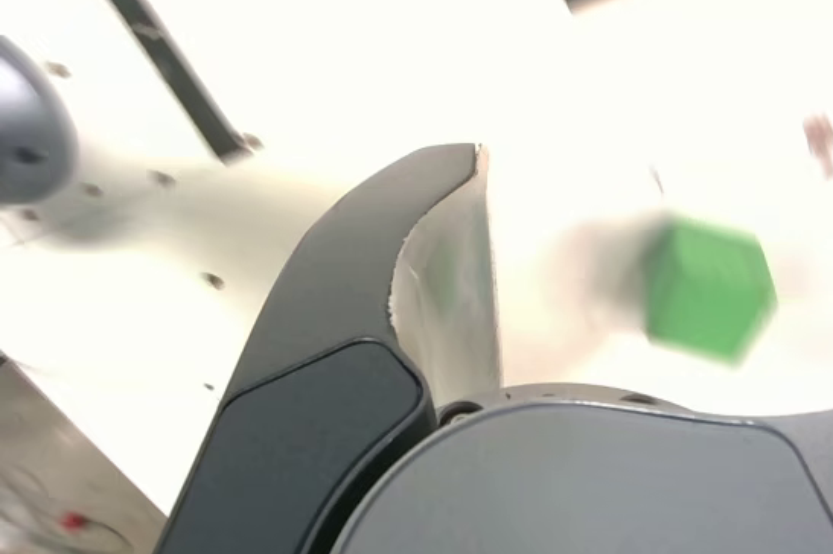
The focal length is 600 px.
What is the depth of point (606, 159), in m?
0.255
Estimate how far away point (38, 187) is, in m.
0.320
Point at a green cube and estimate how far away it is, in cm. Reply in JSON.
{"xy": [704, 288], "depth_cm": 23.0}
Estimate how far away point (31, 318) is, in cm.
40.4
